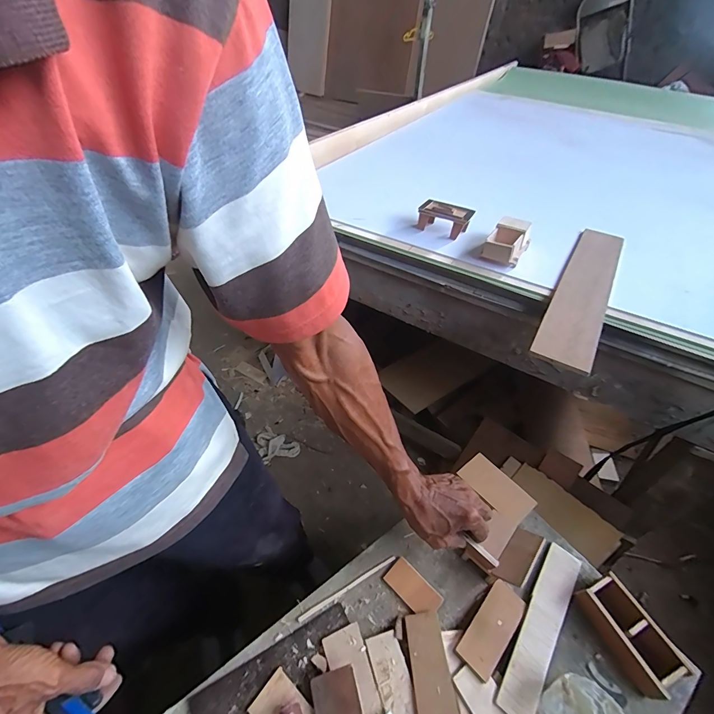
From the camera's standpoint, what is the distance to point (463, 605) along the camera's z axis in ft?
1.555

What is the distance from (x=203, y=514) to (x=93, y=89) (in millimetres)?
400

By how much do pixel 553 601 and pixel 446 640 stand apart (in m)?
0.154

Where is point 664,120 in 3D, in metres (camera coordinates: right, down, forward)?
(1.442, -1.106, 1.695)

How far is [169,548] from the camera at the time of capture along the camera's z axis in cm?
39.9

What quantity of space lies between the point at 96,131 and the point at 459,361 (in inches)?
43.71

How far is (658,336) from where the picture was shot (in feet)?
2.000

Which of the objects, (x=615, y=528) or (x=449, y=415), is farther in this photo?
(x=449, y=415)

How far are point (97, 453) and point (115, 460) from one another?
0.061 metres

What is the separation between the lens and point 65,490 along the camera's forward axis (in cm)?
24.4

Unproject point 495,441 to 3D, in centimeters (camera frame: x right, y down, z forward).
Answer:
(39.0, 23.7, 101.6)

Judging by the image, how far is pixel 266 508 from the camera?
532mm

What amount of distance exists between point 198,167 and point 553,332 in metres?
0.564

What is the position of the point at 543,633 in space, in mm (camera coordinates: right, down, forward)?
(229, 340, 444)

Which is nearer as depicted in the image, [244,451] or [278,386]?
[244,451]

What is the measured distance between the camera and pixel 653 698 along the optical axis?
16.19 inches

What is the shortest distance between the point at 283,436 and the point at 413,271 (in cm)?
76.3

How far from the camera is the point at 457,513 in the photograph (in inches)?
16.63

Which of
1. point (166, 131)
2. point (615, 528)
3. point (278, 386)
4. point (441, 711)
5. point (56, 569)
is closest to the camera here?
point (166, 131)

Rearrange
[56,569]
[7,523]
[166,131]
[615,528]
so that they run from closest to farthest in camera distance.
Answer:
[166,131]
[7,523]
[56,569]
[615,528]

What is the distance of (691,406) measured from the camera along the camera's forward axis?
0.631 metres

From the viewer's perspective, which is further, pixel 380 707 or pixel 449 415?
pixel 449 415

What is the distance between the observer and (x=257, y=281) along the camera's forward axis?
24.1cm
